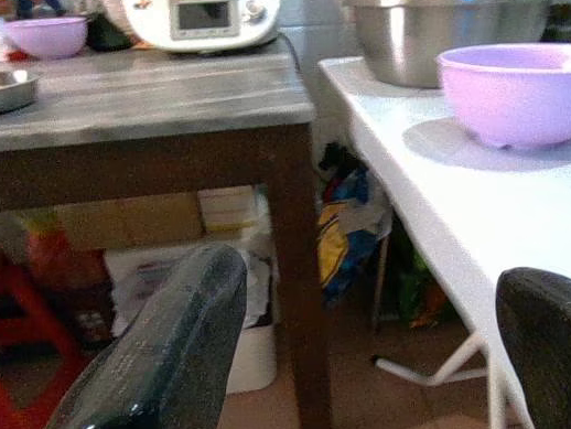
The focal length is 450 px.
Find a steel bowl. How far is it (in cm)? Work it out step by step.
Location: (406, 27)
Edge pixels: (358, 38), (541, 33)
Size in pixels = sqrt((541 - 358)**2 + (38 - 33)**2) = 183 px
Real size ~ 22.5 cm
Distance from the camera = focal length * real size / size in pixels = 450 * 22.5 / 183 = 55.3 cm
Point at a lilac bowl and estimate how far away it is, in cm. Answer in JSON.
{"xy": [526, 96], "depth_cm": 30.4}
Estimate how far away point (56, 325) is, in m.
1.008
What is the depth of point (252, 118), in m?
0.488
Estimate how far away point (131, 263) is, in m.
1.070
